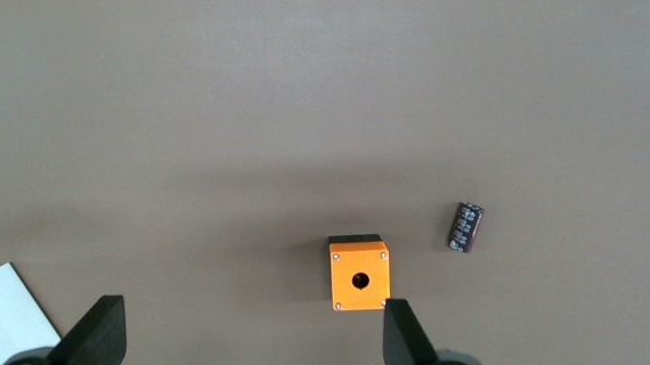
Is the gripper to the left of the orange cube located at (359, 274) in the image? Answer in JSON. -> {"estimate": true}
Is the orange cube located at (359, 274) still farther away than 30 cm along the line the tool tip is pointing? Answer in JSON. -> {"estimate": true}
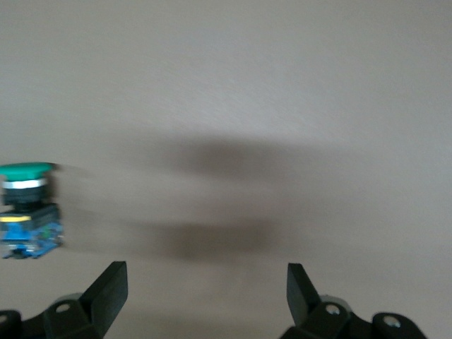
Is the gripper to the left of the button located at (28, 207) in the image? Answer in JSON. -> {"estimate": false}
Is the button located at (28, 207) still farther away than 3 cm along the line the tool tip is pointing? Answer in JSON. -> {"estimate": true}
